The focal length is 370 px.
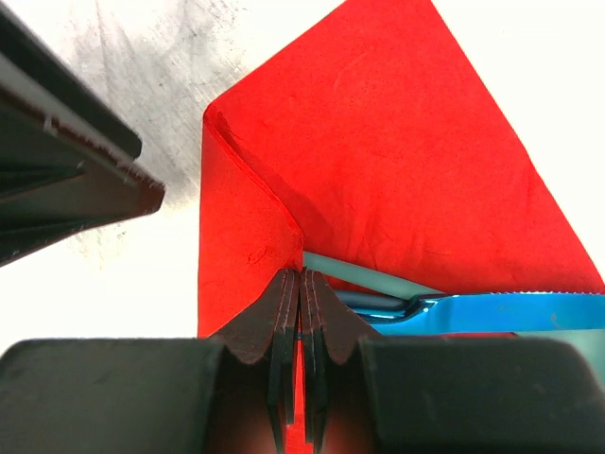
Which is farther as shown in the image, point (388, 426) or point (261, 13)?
point (261, 13)

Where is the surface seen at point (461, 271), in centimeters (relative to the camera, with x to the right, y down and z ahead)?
(7.5, 2.1, 17.2)

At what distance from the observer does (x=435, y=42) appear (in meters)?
0.159

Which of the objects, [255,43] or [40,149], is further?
[255,43]

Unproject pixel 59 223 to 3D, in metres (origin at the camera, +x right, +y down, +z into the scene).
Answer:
(-0.075, -0.001, 0.114)

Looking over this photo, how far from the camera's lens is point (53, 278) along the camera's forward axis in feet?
0.605

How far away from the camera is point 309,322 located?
0.306 feet

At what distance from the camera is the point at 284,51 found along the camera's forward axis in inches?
6.39

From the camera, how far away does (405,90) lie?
162 mm

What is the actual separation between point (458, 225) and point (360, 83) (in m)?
0.077

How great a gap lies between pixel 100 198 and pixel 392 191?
0.117m

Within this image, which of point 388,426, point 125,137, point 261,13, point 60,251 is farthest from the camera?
point 60,251

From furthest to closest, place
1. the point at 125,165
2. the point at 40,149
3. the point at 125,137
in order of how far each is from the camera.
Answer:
1. the point at 125,137
2. the point at 125,165
3. the point at 40,149

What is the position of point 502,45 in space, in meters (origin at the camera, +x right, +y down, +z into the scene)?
(0.087, -0.078, 0.159)

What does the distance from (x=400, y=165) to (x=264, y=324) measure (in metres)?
0.108

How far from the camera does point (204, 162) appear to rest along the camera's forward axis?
16.8 cm

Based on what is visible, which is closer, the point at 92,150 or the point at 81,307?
the point at 92,150

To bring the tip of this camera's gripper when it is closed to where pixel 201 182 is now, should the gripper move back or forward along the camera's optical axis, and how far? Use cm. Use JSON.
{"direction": "forward", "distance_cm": 2.0}

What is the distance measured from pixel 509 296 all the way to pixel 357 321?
104 mm

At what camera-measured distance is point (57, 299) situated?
0.610ft

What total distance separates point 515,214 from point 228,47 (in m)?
0.149

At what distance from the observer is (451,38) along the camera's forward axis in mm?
158

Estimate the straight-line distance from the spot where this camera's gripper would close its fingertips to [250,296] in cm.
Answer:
3.2

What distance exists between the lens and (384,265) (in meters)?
0.173

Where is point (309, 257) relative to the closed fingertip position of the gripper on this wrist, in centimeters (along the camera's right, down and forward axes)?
(0.7, -0.4, 2.2)

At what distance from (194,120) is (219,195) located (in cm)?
3.6

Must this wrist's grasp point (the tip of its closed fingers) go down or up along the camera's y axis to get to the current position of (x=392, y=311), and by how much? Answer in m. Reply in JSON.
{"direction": "down", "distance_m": 0.020}
